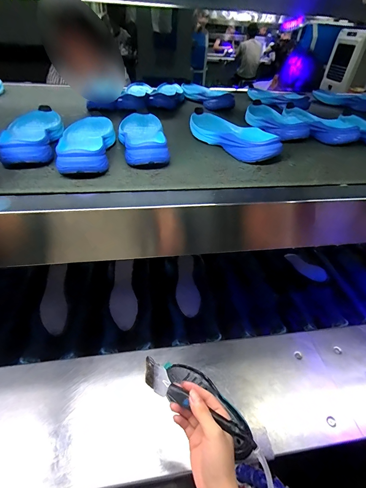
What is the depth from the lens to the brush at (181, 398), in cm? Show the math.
Edge pixels: (145, 367), (253, 450)
True span across the view ≈ 18.5 cm
Apparent span = √((253 - 145)² + (450 - 367)²) = 136 px
Focal length ≈ 260 px
Depth = focal length × true span / apparent span = 260 × 18.5 / 136 = 35.4 cm
